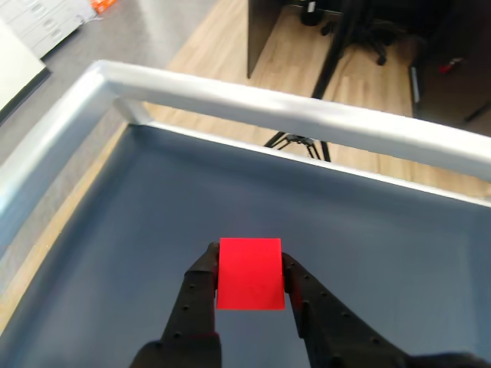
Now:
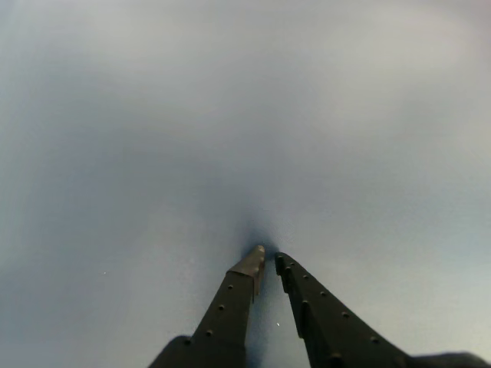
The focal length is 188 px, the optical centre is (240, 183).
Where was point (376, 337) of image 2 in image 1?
on the gripper
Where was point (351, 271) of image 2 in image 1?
out of view
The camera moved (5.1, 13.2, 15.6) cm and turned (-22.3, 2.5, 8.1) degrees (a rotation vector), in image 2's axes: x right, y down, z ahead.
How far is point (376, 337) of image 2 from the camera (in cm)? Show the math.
In image 1: it moves with the camera, so can't triangulate
Estimated depth ≈ 5.9 cm
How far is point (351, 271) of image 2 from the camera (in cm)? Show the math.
In image 1: out of view, so can't triangulate
Estimated depth ≈ 11.5 cm
